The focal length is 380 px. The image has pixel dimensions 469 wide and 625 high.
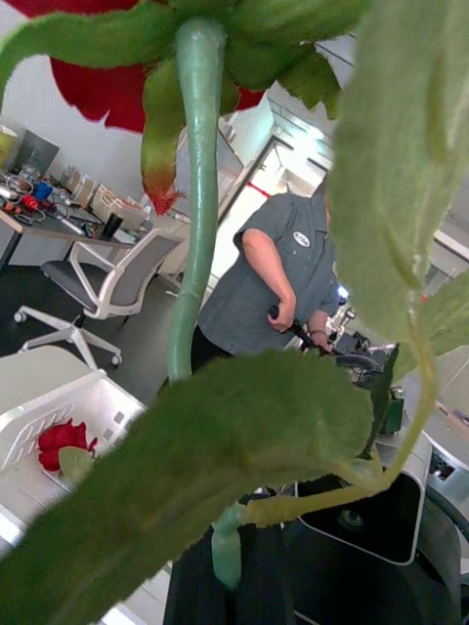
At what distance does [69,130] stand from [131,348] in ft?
5.17

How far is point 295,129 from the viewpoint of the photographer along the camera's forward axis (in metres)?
5.20

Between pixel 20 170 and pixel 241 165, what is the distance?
136.78 inches

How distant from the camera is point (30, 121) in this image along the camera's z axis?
86.51 inches

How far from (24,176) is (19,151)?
0.17 meters

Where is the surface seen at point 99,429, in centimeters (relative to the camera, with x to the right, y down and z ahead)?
(-24.4, 21.4, 69.9)

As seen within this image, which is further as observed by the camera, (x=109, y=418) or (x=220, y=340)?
(x=220, y=340)

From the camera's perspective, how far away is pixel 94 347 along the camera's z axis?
258.9 centimetres

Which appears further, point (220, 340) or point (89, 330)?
point (89, 330)

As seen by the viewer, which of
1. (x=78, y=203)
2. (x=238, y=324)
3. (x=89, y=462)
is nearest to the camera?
(x=89, y=462)

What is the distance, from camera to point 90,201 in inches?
107.18

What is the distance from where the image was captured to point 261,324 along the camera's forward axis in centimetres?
135.7

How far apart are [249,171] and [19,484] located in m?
5.26

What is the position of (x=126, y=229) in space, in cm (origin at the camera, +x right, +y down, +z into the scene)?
(-81.3, -63.7, 294.1)

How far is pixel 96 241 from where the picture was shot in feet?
7.52

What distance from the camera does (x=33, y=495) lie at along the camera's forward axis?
0.53 m

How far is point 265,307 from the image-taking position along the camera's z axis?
1.34 m

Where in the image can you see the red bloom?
(99, 84)
